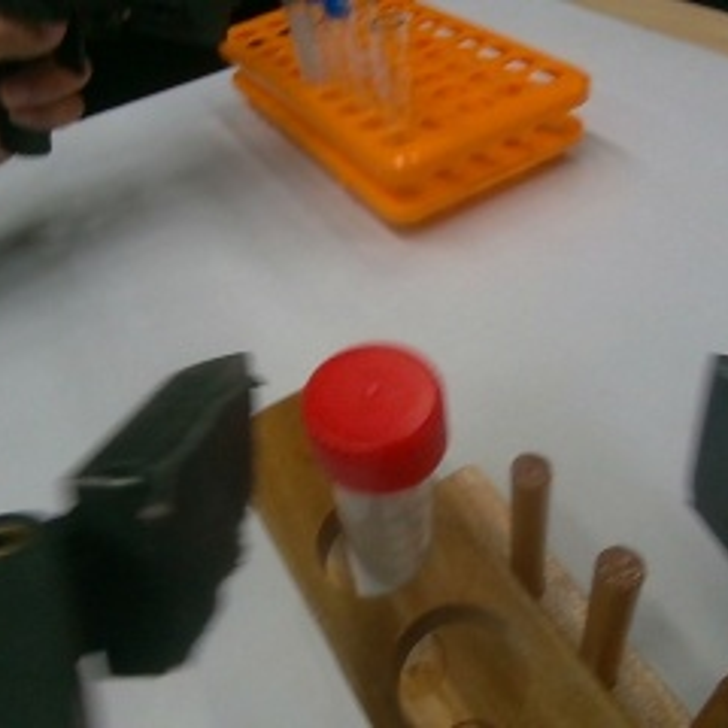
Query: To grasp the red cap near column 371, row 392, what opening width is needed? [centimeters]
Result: Roughly 1.9 cm
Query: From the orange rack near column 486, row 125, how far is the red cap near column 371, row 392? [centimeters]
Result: Roughly 25.4 cm
